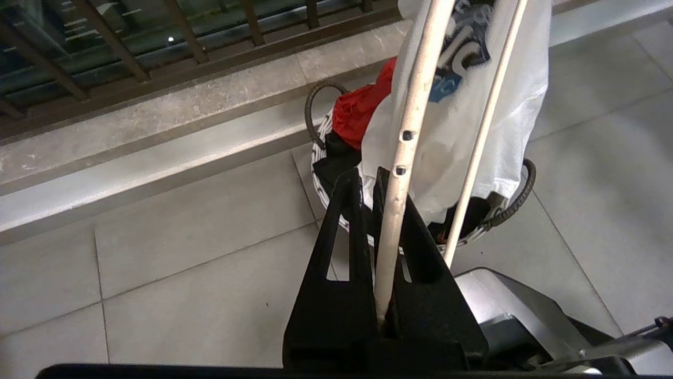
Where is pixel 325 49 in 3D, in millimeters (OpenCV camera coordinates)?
(-30, -337, 806)

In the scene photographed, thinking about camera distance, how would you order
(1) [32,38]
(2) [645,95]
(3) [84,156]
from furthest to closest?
(2) [645,95], (3) [84,156], (1) [32,38]

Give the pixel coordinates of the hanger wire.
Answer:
(407, 137)

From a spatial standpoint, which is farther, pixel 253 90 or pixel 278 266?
pixel 278 266

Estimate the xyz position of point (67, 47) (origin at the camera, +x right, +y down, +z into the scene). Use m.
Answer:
(-0.512, -0.274, 0.641)

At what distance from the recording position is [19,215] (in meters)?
0.89

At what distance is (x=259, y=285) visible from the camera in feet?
2.96

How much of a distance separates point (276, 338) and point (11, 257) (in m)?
0.78

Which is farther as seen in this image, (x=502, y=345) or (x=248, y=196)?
(x=248, y=196)

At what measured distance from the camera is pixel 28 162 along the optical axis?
731 millimetres

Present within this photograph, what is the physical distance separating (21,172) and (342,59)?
0.74 meters

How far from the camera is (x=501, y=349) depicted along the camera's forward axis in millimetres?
618

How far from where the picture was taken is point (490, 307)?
24.85 inches

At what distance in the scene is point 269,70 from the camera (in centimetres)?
79.2

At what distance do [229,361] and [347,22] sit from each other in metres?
0.86

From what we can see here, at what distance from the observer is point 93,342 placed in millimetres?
869

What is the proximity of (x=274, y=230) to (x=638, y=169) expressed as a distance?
1042mm

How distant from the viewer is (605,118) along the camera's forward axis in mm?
1016
